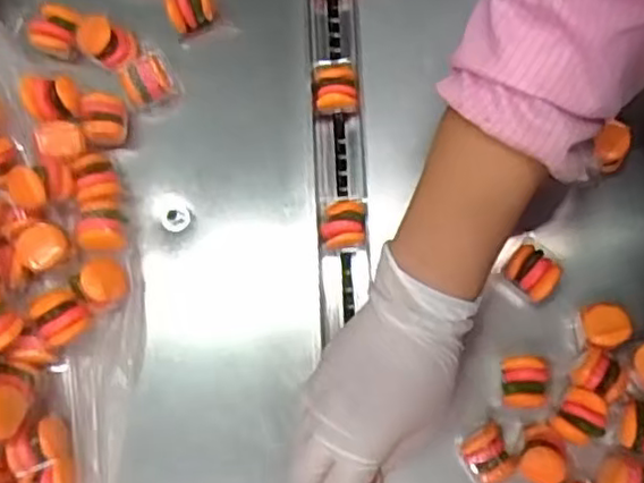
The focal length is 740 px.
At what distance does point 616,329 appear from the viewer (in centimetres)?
45.3

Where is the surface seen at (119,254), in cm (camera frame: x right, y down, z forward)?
(-13.1, 0.8, 51.9)

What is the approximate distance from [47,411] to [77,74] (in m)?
0.237

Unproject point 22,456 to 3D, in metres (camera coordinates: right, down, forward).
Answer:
(-0.176, 0.128, 0.478)

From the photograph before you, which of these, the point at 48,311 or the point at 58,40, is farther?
the point at 58,40

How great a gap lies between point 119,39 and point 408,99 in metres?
0.666

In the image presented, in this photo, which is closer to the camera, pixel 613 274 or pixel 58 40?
pixel 613 274

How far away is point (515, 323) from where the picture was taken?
1.630ft

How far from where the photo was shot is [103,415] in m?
0.509

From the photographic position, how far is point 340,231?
0.512m

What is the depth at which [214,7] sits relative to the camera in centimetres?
54.6

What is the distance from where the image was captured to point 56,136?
1.721 feet

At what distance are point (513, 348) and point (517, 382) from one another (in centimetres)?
3.7

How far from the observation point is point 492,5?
386 millimetres

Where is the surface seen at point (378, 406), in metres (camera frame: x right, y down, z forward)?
(0.033, 0.090, 0.410)

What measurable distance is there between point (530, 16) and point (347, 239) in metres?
0.200

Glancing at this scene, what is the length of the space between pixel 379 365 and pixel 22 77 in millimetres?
334

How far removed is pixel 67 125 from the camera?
522 millimetres

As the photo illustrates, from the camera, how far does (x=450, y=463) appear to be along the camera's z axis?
19.41 inches

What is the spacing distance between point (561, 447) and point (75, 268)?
34.4 cm
